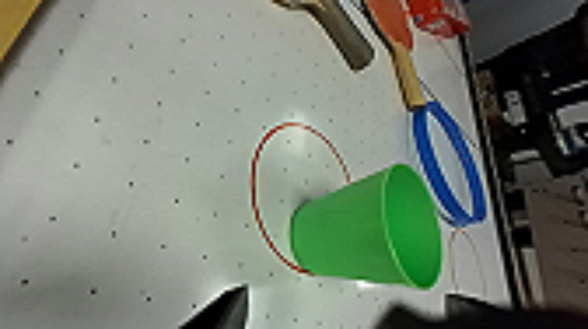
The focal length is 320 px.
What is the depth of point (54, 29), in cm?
15.8
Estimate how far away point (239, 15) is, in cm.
25.8
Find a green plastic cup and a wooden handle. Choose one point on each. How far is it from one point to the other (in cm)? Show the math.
Green plastic cup: at (365, 232), depth ≈ 18.0 cm
Wooden handle: at (414, 99), depth ≈ 44.7 cm
Difference in the image plane ≈ 18.3 cm
Depth difference = 44.7 − 18.0 = 26.7 cm
Straight-line distance = √(difference in the image plane² + depth difference²) = √(18.3² + 26.7²) = 32.4 cm
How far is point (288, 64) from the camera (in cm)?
28.8
